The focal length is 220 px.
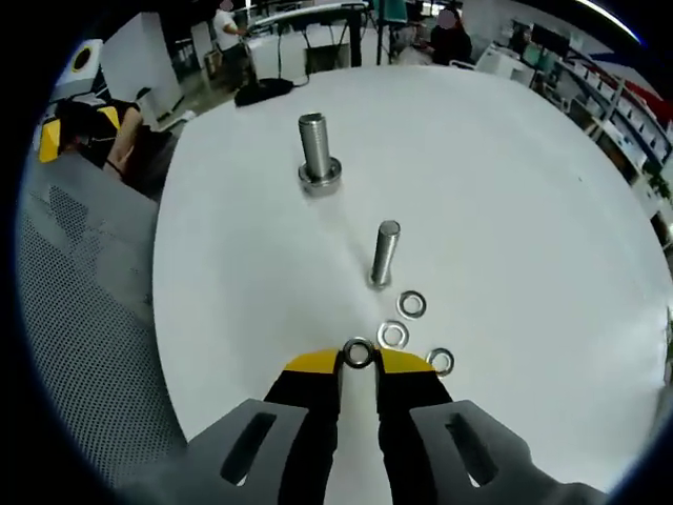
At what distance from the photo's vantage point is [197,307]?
0.449 feet

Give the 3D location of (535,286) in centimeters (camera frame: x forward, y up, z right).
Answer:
(13.6, -2.8, 15.4)

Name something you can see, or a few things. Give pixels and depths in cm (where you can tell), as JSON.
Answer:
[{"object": "steel-grey threaded stud", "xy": [384, 254], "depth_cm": 10.6}, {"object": "small steel ring washer", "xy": [359, 354]}, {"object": "white table", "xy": [505, 189], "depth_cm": 18.6}]

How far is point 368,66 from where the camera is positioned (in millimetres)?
396

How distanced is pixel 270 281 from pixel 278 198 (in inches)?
3.04

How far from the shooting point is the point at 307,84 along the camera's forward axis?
33.2 cm

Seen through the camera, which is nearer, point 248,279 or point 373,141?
point 248,279

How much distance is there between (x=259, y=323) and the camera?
0.435 feet

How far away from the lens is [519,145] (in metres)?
0.237

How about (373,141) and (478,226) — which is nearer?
(478,226)

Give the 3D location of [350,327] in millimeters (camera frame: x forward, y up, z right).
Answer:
(131, -45, 1)

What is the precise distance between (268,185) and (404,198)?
12.3 centimetres

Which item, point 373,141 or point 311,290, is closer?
point 311,290

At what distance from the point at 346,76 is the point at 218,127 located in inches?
10.76

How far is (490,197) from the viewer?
180mm

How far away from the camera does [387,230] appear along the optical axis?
9.2cm

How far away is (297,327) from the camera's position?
5.17 inches

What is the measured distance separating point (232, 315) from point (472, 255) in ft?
0.590
